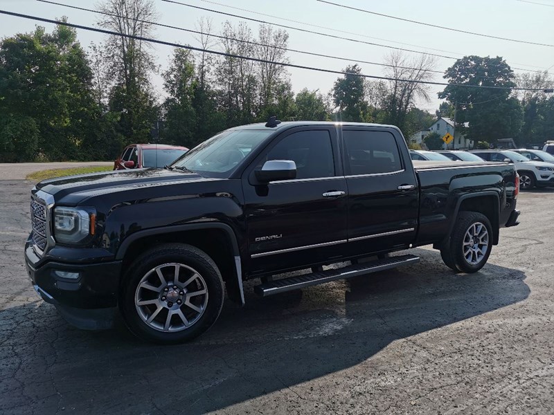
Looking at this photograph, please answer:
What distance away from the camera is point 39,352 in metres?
3.75

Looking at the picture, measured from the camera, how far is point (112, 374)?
3.41m

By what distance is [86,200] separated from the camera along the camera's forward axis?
356 cm

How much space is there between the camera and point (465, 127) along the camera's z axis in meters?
64.4

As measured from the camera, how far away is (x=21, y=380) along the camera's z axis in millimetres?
3295

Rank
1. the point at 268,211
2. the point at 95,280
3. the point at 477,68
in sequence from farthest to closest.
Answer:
1. the point at 477,68
2. the point at 268,211
3. the point at 95,280

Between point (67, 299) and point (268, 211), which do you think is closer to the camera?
point (67, 299)

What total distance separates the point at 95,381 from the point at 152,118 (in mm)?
46836

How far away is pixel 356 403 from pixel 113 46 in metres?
50.3

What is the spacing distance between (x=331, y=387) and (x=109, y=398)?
5.07 ft

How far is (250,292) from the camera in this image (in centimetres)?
544

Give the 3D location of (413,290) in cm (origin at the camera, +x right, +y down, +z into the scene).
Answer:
(169, 102, 556)

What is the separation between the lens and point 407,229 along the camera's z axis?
17.8 feet

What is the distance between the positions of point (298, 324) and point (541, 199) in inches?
548

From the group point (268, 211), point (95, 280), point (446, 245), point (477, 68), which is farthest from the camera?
point (477, 68)

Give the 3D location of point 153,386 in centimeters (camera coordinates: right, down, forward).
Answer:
(-89, 129, 324)

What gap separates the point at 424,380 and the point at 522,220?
29.2 feet

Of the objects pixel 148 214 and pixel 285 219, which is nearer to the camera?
pixel 148 214

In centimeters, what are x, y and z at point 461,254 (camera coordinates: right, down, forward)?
(248, 64, 605)

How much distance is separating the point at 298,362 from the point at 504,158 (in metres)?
18.5

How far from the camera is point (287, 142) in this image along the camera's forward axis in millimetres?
4664

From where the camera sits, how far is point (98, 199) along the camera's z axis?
357 cm

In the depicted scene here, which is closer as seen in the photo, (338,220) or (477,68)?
(338,220)
